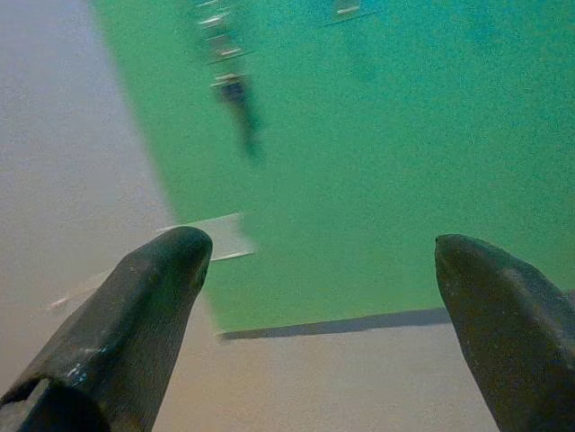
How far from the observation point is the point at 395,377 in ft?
1.348

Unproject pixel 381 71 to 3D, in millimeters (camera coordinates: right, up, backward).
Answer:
(68, 108, -274)

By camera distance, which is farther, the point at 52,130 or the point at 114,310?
the point at 52,130

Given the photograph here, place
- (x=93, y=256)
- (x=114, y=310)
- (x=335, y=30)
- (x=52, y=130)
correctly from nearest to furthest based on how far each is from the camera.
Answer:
(x=114, y=310)
(x=335, y=30)
(x=52, y=130)
(x=93, y=256)

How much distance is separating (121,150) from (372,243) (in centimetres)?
23.7

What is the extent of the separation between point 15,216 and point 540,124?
474 mm

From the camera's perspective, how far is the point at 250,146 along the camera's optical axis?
1.000 feet

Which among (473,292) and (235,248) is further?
(235,248)

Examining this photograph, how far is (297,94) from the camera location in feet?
0.934

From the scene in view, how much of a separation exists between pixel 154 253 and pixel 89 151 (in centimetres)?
29.0

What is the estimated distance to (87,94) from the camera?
298 mm

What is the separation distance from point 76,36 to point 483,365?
333mm

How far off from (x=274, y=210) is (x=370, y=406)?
0.278 meters

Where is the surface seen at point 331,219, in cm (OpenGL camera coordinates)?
(3.7, -0.4, -32.9)

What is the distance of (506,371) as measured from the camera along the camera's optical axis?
0.231 feet

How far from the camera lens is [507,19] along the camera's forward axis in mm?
254

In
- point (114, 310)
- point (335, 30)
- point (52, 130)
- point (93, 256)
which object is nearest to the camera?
point (114, 310)

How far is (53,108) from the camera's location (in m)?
0.306

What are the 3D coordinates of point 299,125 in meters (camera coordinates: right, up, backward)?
(0.007, 0.072, -0.295)

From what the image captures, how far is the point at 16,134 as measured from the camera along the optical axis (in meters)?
0.319

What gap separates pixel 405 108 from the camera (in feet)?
0.932

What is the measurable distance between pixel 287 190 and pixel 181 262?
241 millimetres

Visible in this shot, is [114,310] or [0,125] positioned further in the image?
[0,125]
